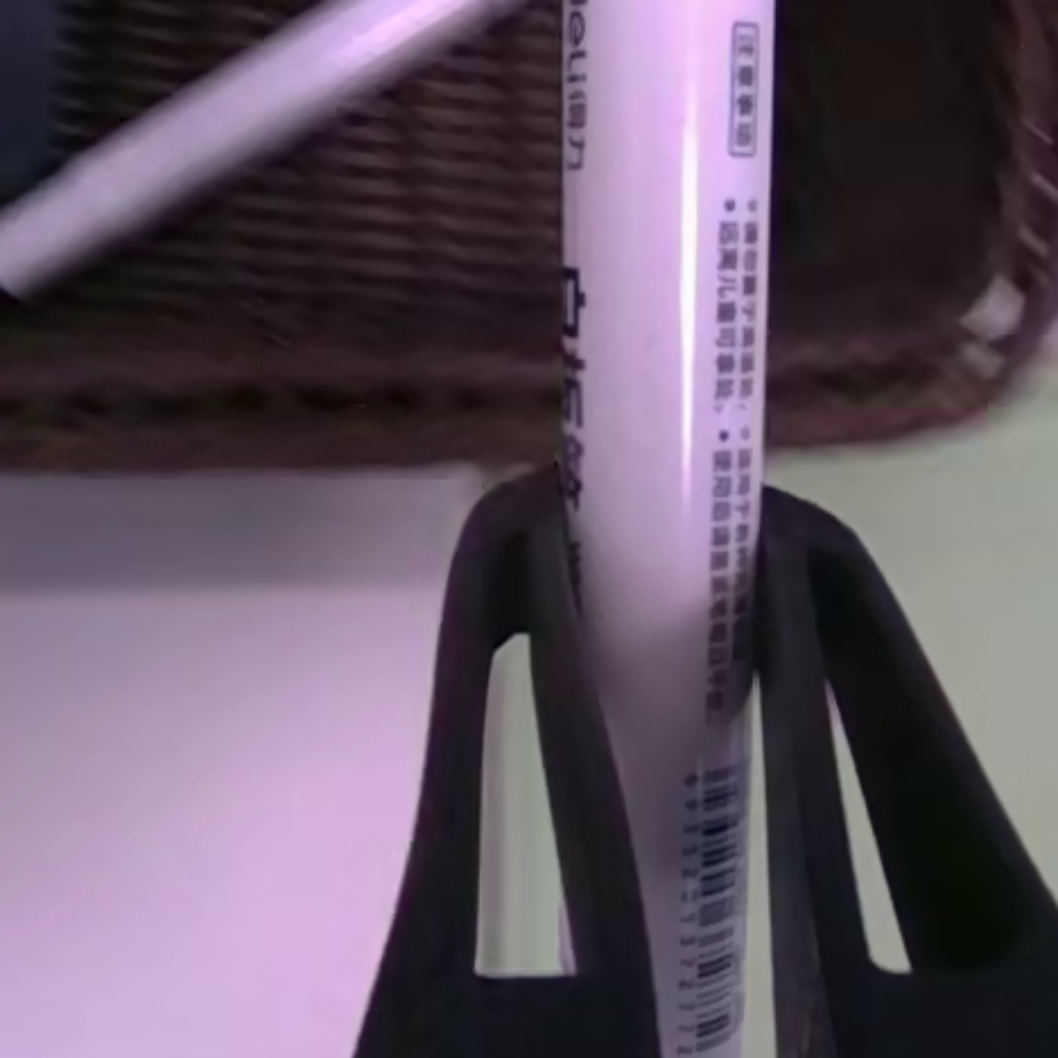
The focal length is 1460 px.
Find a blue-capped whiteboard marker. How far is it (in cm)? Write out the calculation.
Position in the image: (670, 600)
Endpoints: (566, 462), (763, 463)
Apparent size = sqrt((763 - 566)**2 + (463 - 462)**2) = 197 px
Physical size ~ 1.4 cm
Distance from the camera = focal length * physical size / apparent size = 1460 * 1.4 / 197 = 10.4 cm
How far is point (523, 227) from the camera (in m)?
0.31
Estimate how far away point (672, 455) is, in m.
0.10
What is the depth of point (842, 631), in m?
0.10
